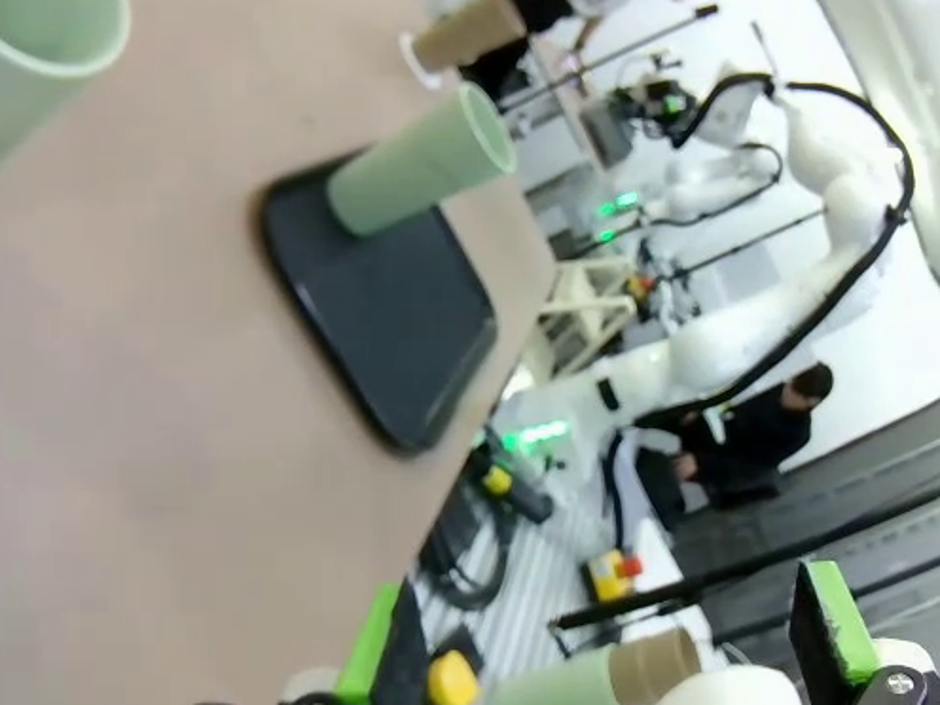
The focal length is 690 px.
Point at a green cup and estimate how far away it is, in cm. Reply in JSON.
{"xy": [459, 144], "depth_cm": 55.0}
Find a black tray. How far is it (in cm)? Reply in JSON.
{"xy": [395, 306], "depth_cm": 64.9}
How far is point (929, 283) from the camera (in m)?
4.125
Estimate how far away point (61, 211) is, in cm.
31.8
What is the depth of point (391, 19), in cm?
94.0
